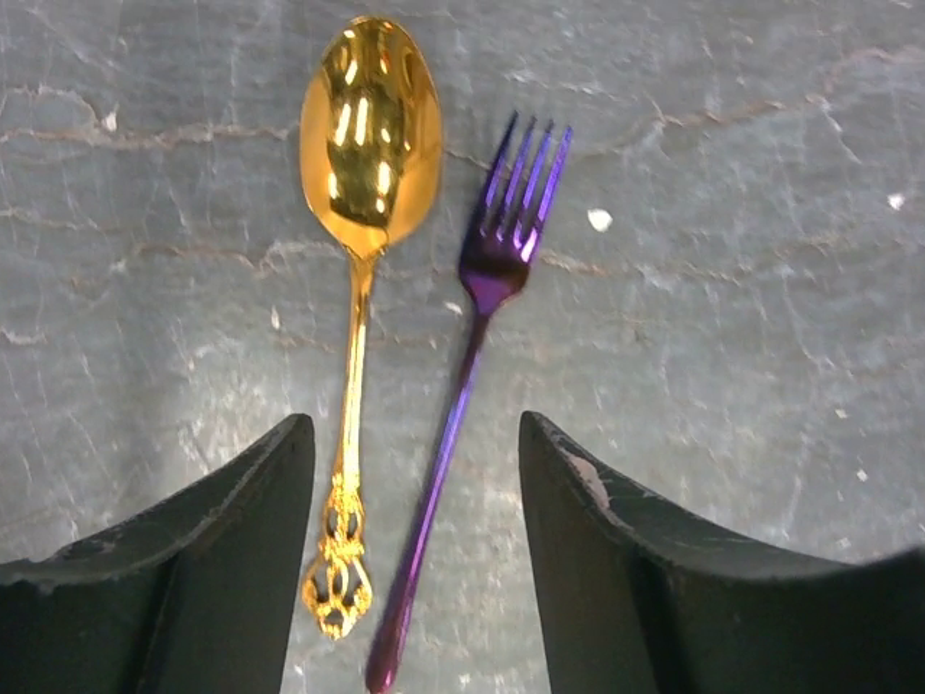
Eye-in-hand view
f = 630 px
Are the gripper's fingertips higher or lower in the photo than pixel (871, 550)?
higher
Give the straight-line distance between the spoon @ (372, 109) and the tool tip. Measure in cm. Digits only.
8.5
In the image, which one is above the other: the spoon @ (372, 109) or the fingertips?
the spoon @ (372, 109)
